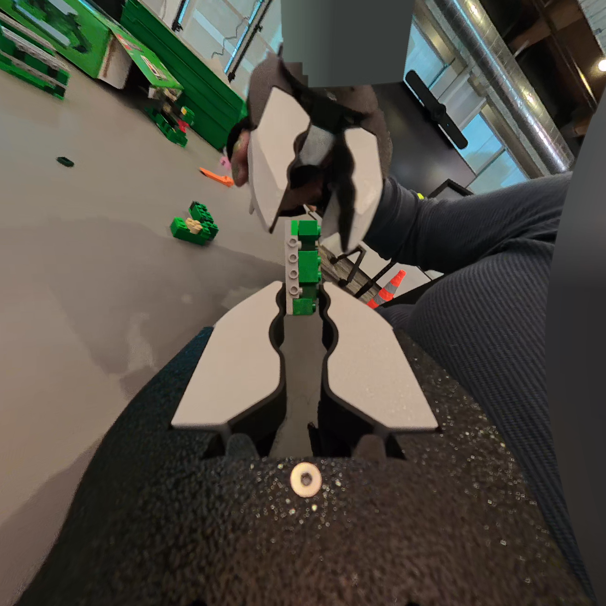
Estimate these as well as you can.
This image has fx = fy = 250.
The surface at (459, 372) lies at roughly seven inches from the camera.
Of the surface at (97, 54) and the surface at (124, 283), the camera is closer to the surface at (124, 283).
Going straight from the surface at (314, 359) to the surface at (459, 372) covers five inches.
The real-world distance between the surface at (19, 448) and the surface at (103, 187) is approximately nine inches.
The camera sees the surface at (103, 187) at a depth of nine inches.
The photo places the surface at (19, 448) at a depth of four inches.
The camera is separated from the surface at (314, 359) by ten inches.
